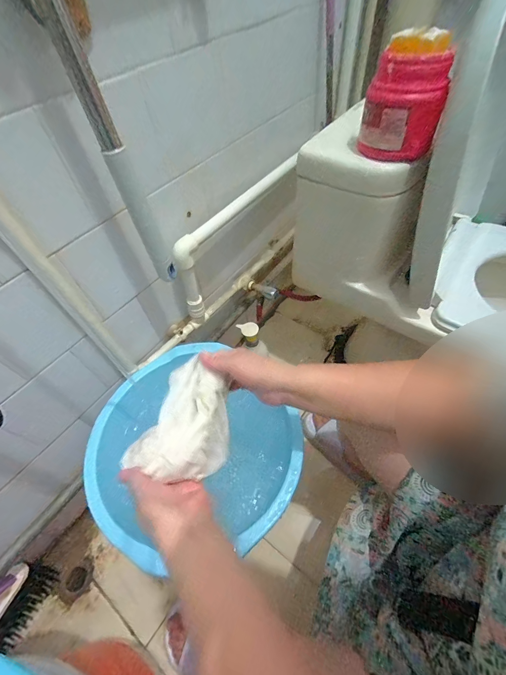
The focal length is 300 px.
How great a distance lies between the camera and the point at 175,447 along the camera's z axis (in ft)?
1.160

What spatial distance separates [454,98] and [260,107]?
610 millimetres

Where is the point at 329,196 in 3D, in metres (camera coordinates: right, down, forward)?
(0.127, -0.235, 0.495)

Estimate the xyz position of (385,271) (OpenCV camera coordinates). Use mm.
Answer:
(261, -129, 587)

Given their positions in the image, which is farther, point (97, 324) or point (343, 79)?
point (343, 79)

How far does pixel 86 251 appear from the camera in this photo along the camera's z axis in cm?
46.1

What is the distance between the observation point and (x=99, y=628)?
2.087 feet

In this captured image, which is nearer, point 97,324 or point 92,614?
point 97,324

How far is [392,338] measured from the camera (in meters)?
0.973

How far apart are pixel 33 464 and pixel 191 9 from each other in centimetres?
79.9

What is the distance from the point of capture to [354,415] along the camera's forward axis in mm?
351

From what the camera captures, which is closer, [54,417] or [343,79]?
[54,417]

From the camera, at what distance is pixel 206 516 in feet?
1.017

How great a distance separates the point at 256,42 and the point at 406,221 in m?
0.594

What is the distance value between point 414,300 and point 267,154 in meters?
0.678

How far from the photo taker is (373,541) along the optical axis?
0.462 metres

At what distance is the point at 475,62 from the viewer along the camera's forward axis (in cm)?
34.3

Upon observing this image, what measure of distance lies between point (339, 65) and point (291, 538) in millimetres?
1175

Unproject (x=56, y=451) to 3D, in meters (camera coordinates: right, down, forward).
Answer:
(-0.387, 0.224, 0.586)

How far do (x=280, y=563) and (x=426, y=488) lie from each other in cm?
48.5

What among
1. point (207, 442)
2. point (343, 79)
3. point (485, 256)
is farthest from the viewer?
point (343, 79)

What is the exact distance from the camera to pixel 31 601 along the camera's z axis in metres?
0.667

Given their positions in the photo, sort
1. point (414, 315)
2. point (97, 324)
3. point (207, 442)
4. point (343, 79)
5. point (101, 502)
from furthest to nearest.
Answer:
1. point (343, 79)
2. point (414, 315)
3. point (97, 324)
4. point (101, 502)
5. point (207, 442)
